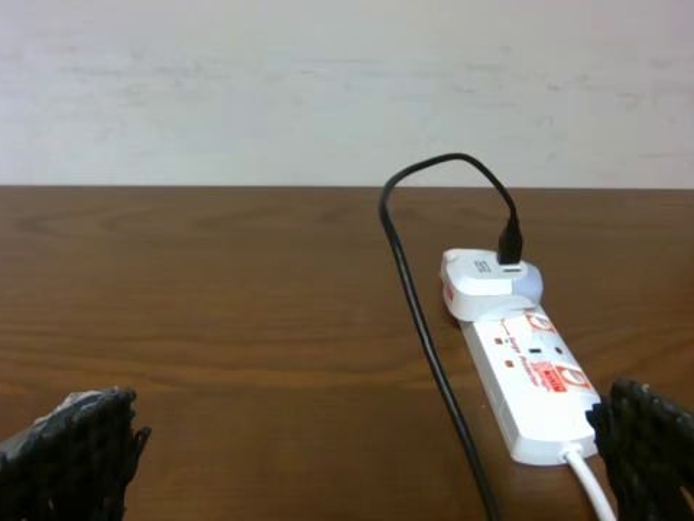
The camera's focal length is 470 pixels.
Give me the direct distance from pixel (x=645, y=458) to pixel (x=681, y=32). Use m.
Answer: 0.654
Judging by depth only, is pixel (x=645, y=458) nearer to the viewer than pixel (x=681, y=32)? (Y/N)
Answer: Y
Find the distance between pixel (x=7, y=408) and the camera. Use m.
Answer: 0.301
For this photo, is pixel (x=48, y=132) or pixel (x=618, y=326) closer to the camera?
Answer: pixel (x=618, y=326)
From pixel (x=48, y=132), how far is pixel (x=272, y=93) in m?
Answer: 0.278
How far from the camera would you say pixel (x=272, y=93) is in m?
Answer: 0.559
does the camera sit more than 0.9 m from pixel (x=580, y=29)
(Y/N)
Answer: N
